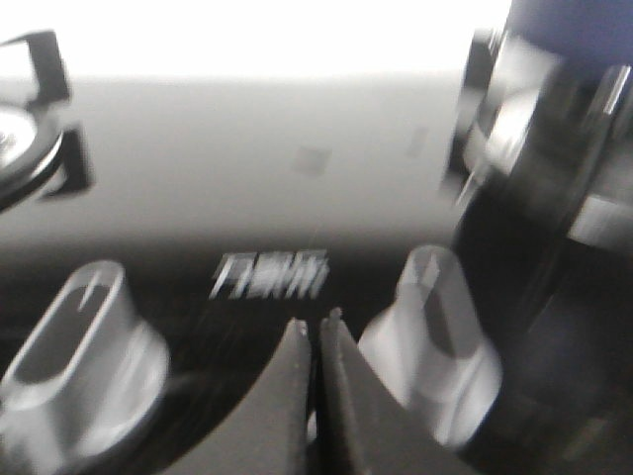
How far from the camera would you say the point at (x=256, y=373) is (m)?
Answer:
0.166
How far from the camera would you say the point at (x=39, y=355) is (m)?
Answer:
0.117
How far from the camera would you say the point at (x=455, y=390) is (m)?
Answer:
0.123
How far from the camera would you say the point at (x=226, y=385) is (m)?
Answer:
0.161
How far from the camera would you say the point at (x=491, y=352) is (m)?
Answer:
0.178
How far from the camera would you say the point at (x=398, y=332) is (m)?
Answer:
0.141
